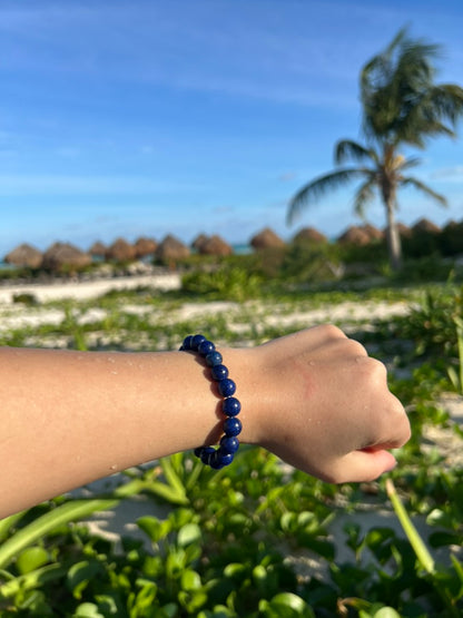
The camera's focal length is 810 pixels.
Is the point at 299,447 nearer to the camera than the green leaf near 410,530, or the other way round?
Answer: the point at 299,447
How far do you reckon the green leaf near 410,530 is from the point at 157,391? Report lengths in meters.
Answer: 0.409 m
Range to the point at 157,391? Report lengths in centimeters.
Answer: 68.6 cm
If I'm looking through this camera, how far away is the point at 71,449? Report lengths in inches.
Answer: 25.5 in
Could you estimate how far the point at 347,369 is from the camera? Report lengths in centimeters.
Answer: 74.6 cm
